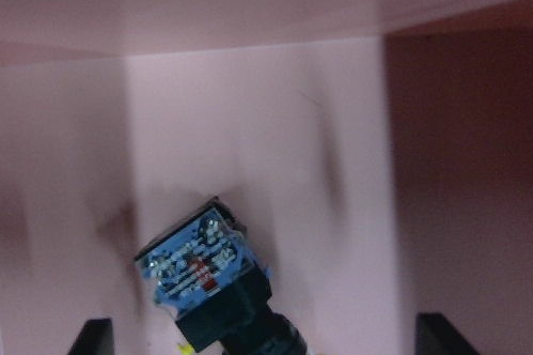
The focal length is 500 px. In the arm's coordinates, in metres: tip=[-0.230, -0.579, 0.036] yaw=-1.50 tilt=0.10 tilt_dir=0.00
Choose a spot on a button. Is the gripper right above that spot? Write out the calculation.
Button: pixel (207, 271)
Where the gripper would land: (260, 324)
Error right in the image ~ -0.017 m
Error up in the image ~ 0.019 m
Image right, in the arm's axes = (cos(yaw), sin(yaw)) = (cos(-1.50), sin(-1.50)) = (0.071, -0.997)
Image up, in the arm's axes = (-sin(yaw), cos(yaw)) = (0.997, 0.071)
Move = error right * image right + error up * image up = -0.017 * (0.071, -0.997) + 0.019 * (0.997, 0.071) = (0.018, 0.018) m
New position = tip + move = (-0.230, -0.579) + (0.018, 0.018) = (-0.212, -0.561) m
Length of the move = sqrt(0.018**2 + 0.018**2) = 0.025 m
Lined up (within 0.02 m)? 0.025 >= 0.02, so no
